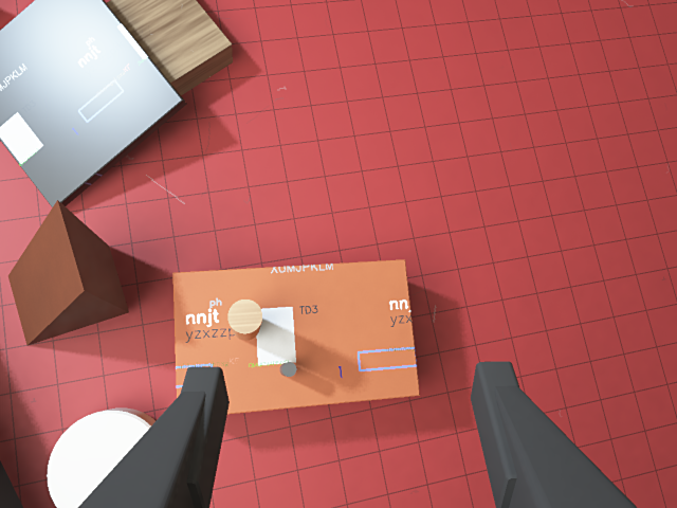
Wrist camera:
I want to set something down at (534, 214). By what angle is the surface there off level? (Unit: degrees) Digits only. 0
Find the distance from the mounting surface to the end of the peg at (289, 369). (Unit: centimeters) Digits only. 2
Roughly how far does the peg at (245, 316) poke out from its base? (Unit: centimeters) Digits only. 5
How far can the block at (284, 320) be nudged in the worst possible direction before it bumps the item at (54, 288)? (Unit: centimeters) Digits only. 3
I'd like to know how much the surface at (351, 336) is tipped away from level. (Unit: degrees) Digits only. 0
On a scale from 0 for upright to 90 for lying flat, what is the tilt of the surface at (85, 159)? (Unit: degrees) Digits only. 73
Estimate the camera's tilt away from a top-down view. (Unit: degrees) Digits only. 14
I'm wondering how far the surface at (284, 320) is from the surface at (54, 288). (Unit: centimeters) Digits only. 11
